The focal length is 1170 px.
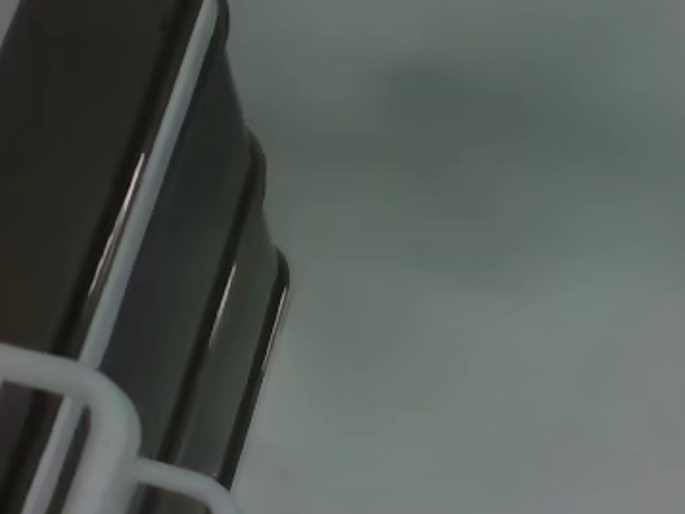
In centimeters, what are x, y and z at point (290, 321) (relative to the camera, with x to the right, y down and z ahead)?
(-1.9, 2.4, 43.0)

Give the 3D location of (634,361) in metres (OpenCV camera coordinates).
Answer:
(0.103, 0.037, 0.422)

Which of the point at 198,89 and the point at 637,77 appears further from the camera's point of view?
the point at 637,77

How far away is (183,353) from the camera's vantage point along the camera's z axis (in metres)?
0.320

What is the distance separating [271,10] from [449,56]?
7.1cm

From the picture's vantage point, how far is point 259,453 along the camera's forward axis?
1.382 feet

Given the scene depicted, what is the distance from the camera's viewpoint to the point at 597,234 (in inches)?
16.98

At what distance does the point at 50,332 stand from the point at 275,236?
0.678 ft

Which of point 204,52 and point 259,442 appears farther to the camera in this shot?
point 259,442

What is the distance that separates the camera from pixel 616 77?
44.2 centimetres

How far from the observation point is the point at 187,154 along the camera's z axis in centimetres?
28.6

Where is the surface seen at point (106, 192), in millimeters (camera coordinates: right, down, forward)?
(-50, -14, 248)

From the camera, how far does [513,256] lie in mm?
431

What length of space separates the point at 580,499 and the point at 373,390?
0.264 feet

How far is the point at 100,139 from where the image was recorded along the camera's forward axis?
23.9 cm

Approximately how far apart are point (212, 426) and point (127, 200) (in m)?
0.129

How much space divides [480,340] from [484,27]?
0.119 metres

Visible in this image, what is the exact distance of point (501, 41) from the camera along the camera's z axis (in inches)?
17.61

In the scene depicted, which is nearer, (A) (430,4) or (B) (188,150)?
(B) (188,150)

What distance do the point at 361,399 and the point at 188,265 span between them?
0.133 metres

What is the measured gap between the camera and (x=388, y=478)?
417 mm
